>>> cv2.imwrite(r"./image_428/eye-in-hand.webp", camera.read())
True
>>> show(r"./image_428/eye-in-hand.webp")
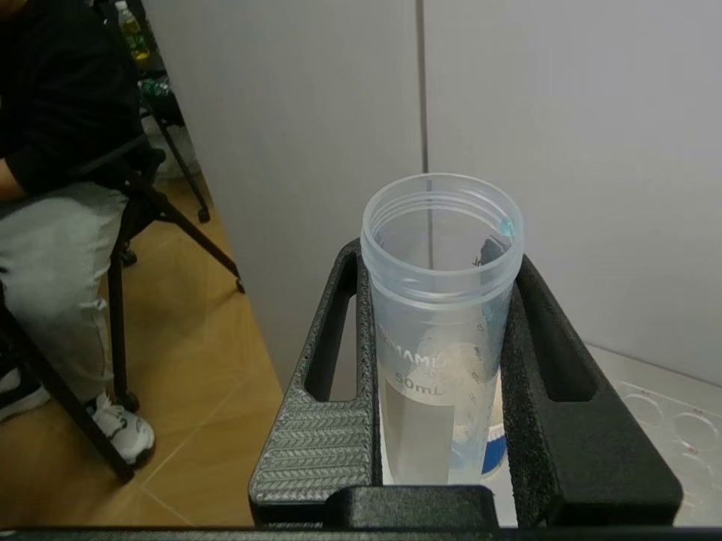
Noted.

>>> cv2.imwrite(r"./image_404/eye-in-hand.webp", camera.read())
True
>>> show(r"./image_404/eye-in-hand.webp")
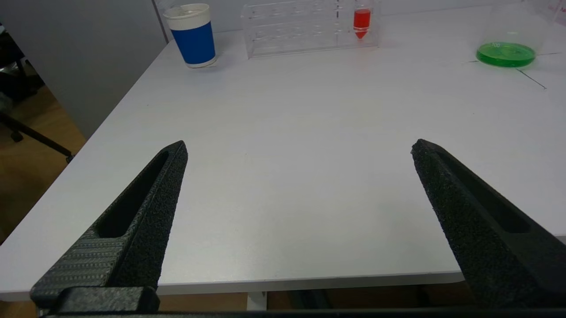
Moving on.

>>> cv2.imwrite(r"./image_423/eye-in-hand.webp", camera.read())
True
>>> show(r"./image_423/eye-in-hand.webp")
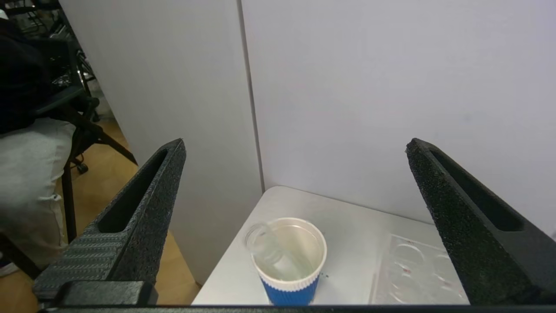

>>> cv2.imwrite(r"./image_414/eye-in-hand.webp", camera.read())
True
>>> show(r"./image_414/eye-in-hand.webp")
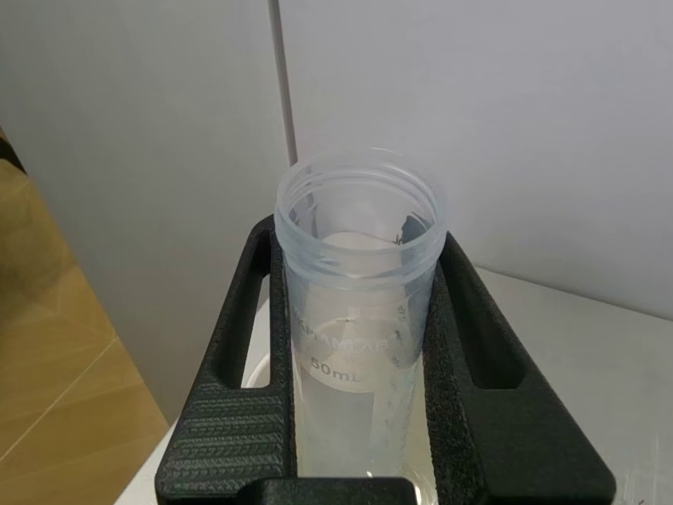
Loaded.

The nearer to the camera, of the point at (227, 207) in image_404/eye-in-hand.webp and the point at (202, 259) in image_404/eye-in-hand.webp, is the point at (202, 259) in image_404/eye-in-hand.webp.
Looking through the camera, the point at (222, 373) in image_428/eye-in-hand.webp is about 159 centimeters away.
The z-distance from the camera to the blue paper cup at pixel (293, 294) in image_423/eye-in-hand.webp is 28 centimeters.
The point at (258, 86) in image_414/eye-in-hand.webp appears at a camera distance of 32 centimeters.
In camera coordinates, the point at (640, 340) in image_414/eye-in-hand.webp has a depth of 27 centimeters.
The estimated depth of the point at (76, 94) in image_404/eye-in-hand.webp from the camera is 90 centimeters.
